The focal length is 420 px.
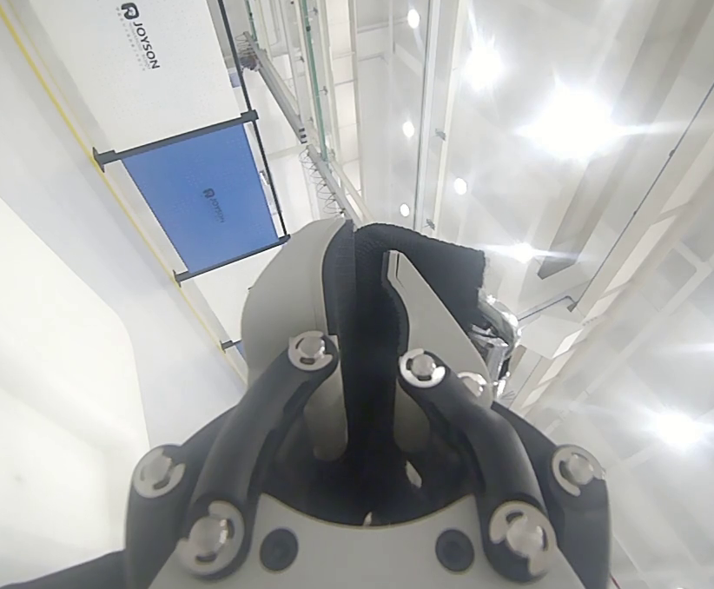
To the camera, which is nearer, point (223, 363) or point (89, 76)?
point (89, 76)

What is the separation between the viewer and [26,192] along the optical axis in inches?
74.47

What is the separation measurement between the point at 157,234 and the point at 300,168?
4982mm

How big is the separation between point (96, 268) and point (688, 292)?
5.355 meters

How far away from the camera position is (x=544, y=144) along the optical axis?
184.32 inches

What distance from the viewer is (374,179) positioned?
8.303 m

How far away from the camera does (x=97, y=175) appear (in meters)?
2.913

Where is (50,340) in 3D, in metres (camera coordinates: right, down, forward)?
(-0.326, 0.049, 0.447)

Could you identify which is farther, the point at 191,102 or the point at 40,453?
the point at 191,102

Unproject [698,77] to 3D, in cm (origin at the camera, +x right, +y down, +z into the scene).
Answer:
(284.9, -179.2, 309.2)

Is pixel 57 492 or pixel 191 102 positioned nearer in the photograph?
pixel 57 492

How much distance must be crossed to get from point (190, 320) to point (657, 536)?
286.85 inches

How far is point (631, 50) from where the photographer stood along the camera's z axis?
133.94 inches

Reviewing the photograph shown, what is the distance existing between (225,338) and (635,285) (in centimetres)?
497.0

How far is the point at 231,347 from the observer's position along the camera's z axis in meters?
5.049

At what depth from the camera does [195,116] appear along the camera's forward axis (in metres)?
2.942

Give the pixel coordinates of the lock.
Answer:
[497,327]

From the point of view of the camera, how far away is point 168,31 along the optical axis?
8.109 ft
